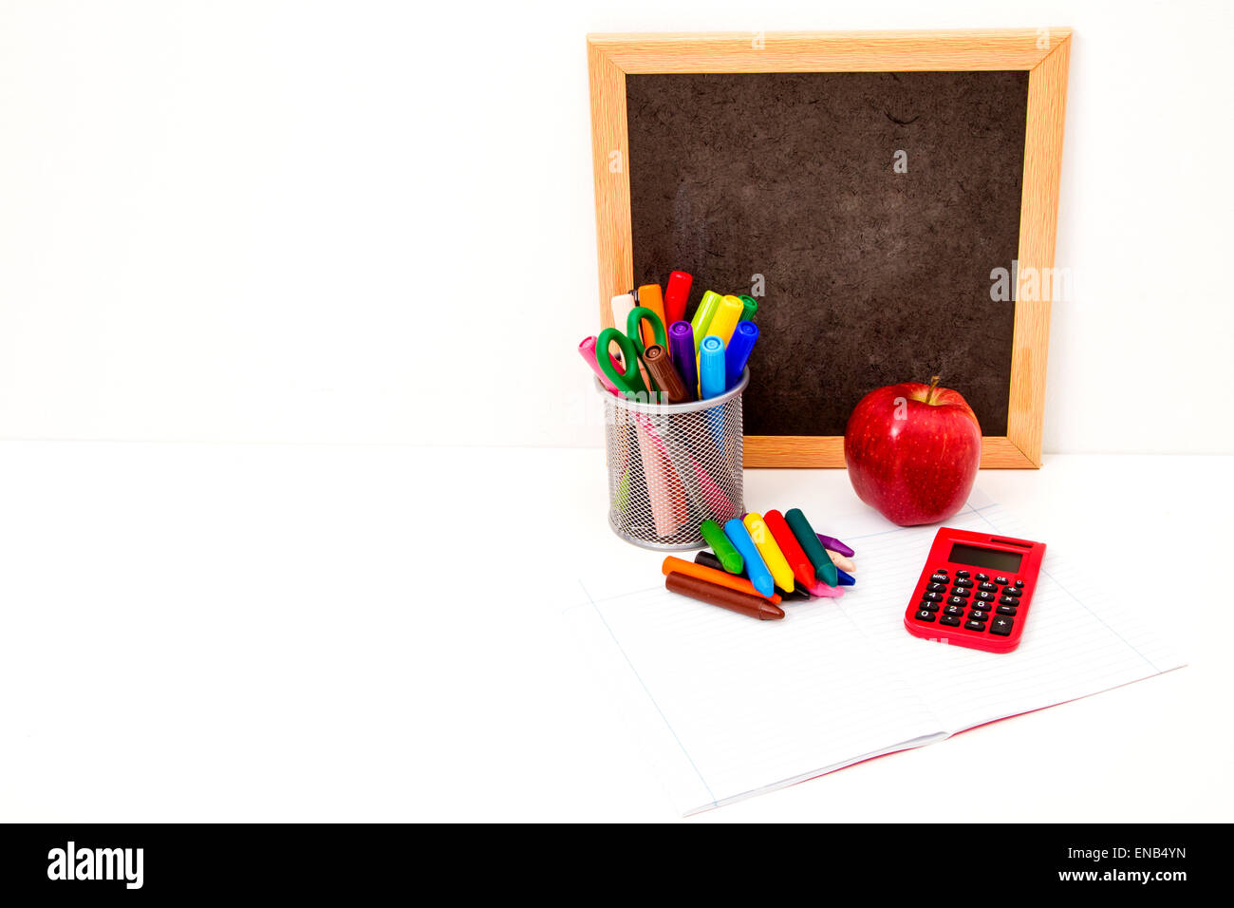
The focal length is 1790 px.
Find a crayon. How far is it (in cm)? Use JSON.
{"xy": [714, 577], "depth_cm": 102.2}
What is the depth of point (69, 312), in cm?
121.6
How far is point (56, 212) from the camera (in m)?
1.185
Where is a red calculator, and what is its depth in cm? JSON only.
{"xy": [975, 591], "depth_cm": 100.3}
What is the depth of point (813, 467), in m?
1.182
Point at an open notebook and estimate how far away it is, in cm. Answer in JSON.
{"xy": [842, 666], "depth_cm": 96.2}
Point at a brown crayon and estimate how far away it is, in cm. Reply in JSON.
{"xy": [723, 596], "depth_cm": 100.9}
